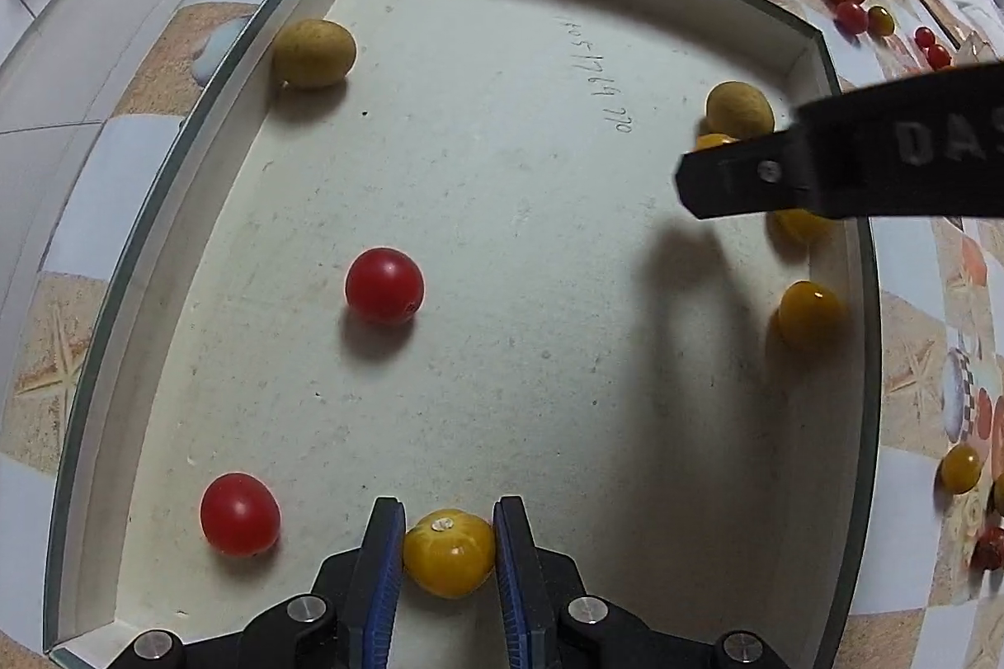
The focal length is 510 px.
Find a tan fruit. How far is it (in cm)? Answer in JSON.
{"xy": [314, 54], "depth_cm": 13.2}
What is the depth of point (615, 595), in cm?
12.9
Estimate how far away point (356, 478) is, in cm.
13.1
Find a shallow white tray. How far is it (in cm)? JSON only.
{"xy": [590, 359], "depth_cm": 13.9}
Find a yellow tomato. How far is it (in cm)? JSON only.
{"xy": [452, 545], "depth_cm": 11.0}
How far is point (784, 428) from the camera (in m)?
0.140
